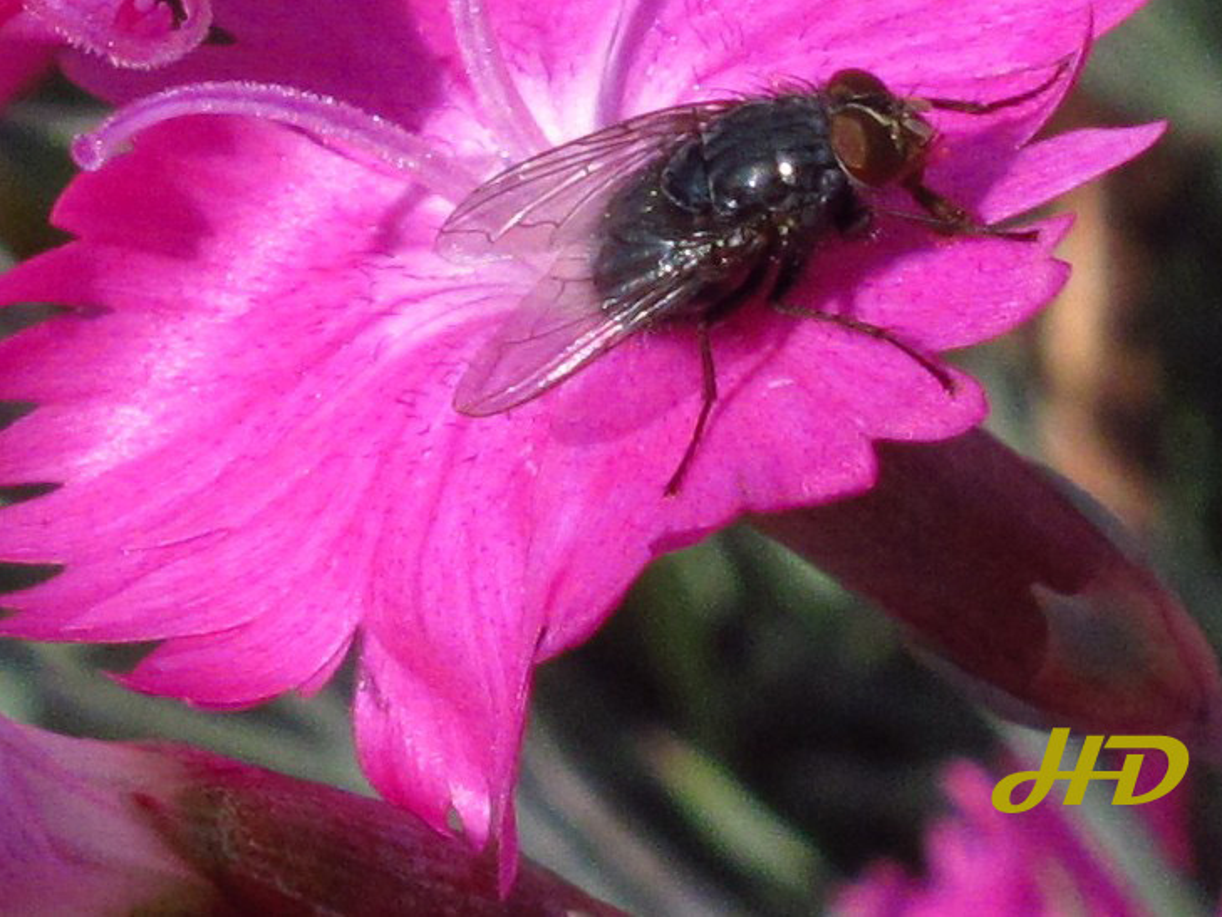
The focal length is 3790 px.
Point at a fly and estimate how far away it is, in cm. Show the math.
Location: (693, 223)
Opposite edges: (455, 391), (1065, 69)
Apparent size = √((1065 − 455)² + (391 − 69)²) = 690 px
True size ≈ 1.1 cm
Distance from the camera = focal length × true size / apparent size = 3790 × 1.1 / 690 = 6.0 cm
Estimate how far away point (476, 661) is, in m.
0.06
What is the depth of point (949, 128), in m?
0.06
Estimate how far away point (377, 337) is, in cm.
6.4
